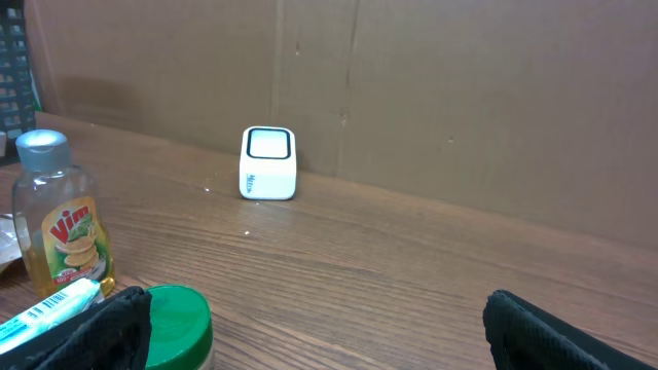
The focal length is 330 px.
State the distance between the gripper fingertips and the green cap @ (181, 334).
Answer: 0.153 m
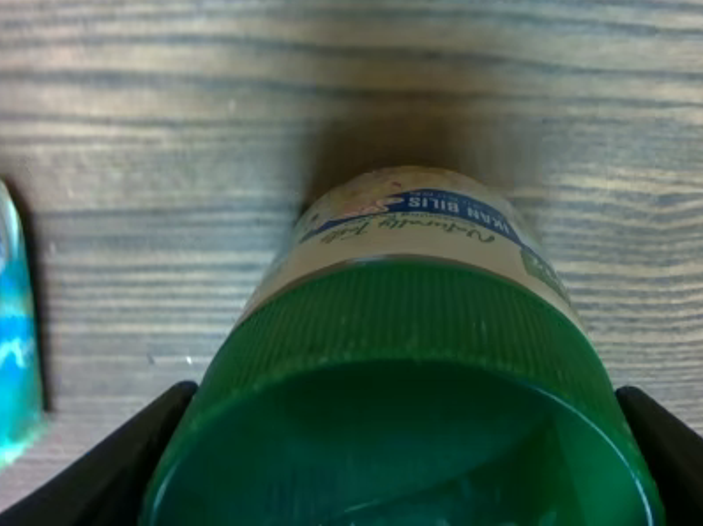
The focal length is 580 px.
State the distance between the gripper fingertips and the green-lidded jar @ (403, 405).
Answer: 0.036 m
